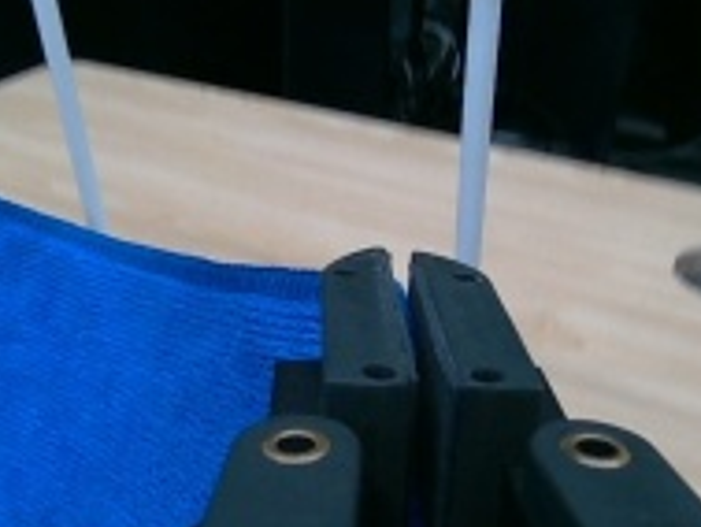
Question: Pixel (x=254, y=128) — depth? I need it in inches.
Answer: Roughly 22.1 in from the viewpoint.

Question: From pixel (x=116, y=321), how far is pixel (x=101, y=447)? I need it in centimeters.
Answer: approx 2.6 cm

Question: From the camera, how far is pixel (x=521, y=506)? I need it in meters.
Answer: About 0.074 m from the camera.

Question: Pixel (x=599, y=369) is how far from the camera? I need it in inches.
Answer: Maybe 13.1 in.

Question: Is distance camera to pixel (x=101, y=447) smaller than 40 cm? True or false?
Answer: True

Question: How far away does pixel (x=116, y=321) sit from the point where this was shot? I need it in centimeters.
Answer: About 17.0 cm from the camera.

